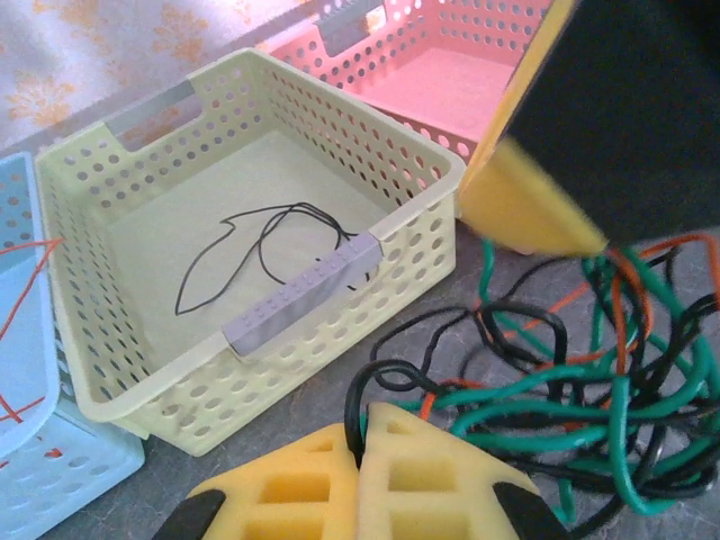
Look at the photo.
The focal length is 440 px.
[INFO] camera range to the surface at (456,266) (cm): 29.0
[INFO] depth of the surface at (698,186) (cm): 8.2
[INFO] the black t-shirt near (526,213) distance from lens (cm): Not in view.
[INFO] distance camera to the yellow-green basket near (416,253) (cm): 24.4
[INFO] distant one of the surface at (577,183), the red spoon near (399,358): Not in view.
